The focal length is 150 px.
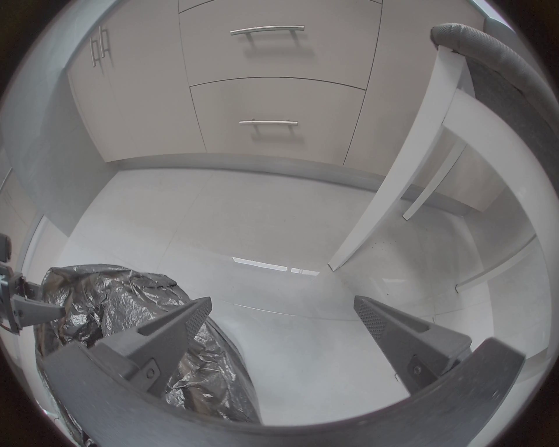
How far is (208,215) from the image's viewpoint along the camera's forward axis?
0.446m

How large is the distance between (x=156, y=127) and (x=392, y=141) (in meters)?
0.759

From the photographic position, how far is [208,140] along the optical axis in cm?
42.2

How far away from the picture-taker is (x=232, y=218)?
17.36 inches

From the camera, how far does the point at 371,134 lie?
12.96 inches

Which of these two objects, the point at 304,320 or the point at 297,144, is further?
the point at 297,144

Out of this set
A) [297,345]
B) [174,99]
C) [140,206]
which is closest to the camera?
[297,345]

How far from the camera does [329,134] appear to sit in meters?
0.358

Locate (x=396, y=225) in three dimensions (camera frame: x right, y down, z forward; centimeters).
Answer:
(40.7, 0.7, 43.9)

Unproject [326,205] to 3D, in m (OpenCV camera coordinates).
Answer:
(0.157, -0.061, 0.480)

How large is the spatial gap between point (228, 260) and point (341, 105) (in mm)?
474

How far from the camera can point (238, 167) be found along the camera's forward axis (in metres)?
0.570

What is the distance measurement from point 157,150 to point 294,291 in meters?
0.698

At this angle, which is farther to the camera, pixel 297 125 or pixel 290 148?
pixel 290 148

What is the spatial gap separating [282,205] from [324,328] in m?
0.352

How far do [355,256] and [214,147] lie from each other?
544 mm

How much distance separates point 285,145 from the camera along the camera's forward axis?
0.410 meters

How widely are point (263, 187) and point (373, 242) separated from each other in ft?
1.308

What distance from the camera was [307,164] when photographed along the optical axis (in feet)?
1.645

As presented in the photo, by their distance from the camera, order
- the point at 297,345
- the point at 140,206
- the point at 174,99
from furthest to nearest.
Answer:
the point at 140,206
the point at 174,99
the point at 297,345

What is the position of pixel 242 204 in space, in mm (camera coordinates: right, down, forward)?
(-117, -62, 473)

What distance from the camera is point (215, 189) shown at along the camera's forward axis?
0.512m

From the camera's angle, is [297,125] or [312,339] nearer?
[312,339]
